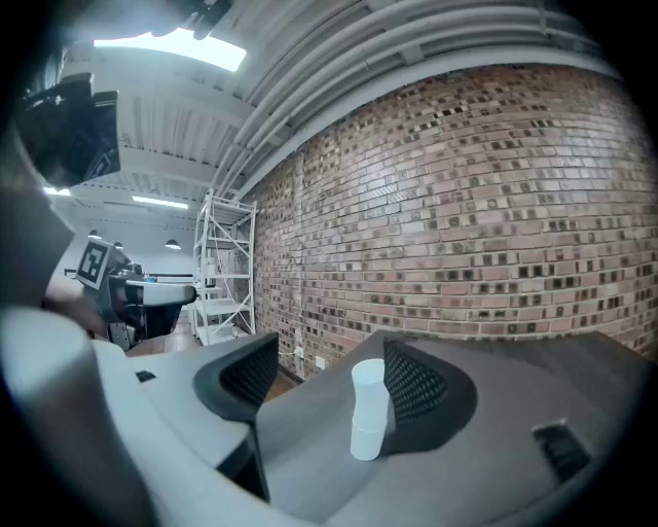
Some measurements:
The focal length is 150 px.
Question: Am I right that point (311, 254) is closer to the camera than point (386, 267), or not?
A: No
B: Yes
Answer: A

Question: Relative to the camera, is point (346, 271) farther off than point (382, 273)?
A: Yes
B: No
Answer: A

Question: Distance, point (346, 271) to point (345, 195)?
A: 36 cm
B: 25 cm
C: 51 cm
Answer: C

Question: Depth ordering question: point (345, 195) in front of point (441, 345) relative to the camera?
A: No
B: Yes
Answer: A

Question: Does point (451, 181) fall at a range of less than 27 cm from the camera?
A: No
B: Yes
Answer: A

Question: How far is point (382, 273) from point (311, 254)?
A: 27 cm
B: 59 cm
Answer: B

